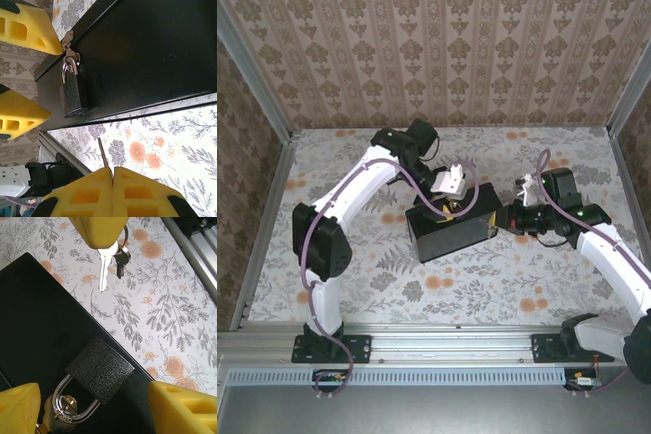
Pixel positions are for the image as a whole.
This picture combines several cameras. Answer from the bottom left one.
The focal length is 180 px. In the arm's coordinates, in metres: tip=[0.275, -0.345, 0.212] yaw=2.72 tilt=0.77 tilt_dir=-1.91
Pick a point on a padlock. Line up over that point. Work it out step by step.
Padlock: pixel (100, 368)
Where the gripper would land: (95, 389)
Gap right in the image ≈ 0.004 m
Gap up in the image ≈ 0.011 m
Image right, in the arm's axes = (cos(yaw), sin(yaw)) = (cos(2.72), sin(2.72)) = (-0.912, 0.409)
Image up, in the arm's axes = (-sin(yaw), cos(yaw)) = (-0.409, -0.912)
Move = gap right × image right + gap up × image up = 0.004 × (-0.912, 0.409) + 0.011 × (-0.409, -0.912) = (-0.008, -0.008) m
New position = tip + move = (0.275, -0.345) + (-0.008, -0.008) = (0.267, -0.353) m
Distance to move = √((-0.008)² + (-0.008)²) = 0.011 m
Already lined up (within 0.02 m)? 0.011 < 0.02, so yes
